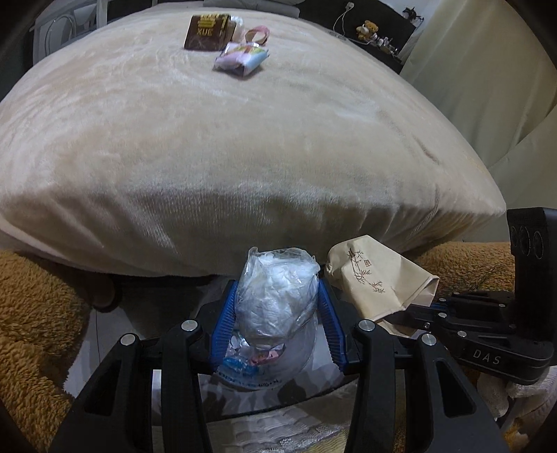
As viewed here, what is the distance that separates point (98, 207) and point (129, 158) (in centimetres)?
4.1

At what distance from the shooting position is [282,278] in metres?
0.10

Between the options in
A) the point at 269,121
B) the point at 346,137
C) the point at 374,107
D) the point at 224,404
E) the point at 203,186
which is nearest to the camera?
the point at 203,186

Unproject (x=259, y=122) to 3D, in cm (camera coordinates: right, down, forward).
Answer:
(-1.6, -8.6, 15.3)

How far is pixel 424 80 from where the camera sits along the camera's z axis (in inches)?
45.97

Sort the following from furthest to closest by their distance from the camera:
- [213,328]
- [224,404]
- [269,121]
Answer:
[224,404]
[269,121]
[213,328]

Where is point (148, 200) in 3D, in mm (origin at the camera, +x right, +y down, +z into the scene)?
(-85, -21, 121)

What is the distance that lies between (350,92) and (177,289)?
560 mm

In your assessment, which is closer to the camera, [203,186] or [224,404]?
[203,186]

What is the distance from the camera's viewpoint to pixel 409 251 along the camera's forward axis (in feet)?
1.26

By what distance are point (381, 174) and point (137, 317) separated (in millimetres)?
590

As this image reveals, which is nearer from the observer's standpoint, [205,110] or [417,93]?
[205,110]

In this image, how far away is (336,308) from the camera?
0.09 m

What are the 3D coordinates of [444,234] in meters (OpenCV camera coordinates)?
(0.327, 0.004, 0.336)

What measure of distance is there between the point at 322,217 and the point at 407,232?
0.524 feet

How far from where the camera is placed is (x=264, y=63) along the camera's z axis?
0.20 meters

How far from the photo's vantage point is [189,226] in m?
0.15

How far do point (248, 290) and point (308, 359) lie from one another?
36.1 cm

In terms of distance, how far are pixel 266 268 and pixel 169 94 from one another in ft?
0.54

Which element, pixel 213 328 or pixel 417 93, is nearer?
pixel 213 328

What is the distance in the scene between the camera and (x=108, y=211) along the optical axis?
4.44 inches

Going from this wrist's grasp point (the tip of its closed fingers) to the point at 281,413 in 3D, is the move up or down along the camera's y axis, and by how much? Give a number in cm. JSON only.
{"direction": "down", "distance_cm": 32.4}

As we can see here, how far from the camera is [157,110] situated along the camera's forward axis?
0.414 ft

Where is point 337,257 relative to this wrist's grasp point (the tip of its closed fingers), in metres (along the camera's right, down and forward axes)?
(0.047, -0.015, 0.040)

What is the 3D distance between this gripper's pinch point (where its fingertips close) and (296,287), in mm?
36

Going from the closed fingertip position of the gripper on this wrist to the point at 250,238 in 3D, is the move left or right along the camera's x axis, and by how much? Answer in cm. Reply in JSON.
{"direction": "left", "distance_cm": 2.5}

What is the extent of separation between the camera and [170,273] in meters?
0.20
